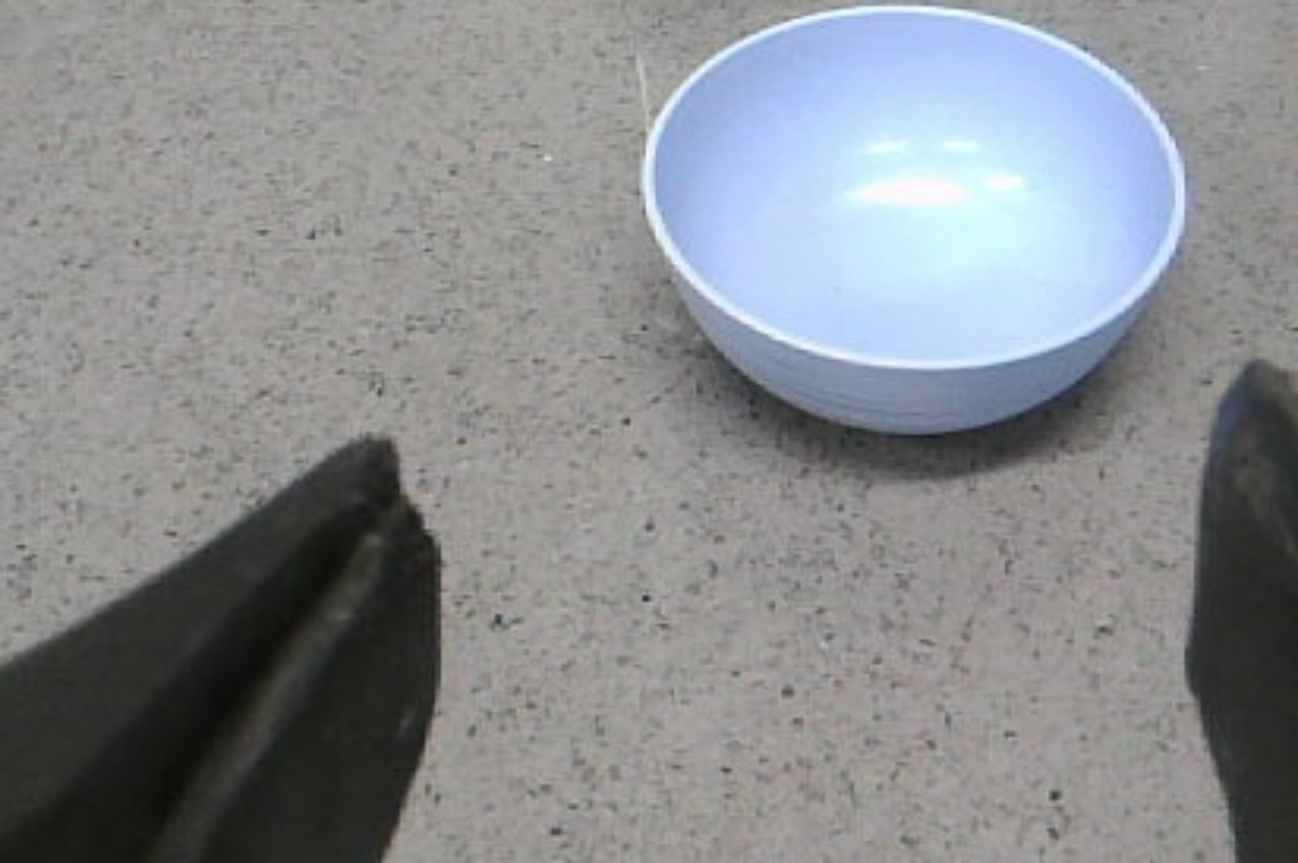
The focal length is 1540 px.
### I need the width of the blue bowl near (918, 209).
Approx. 127 mm.

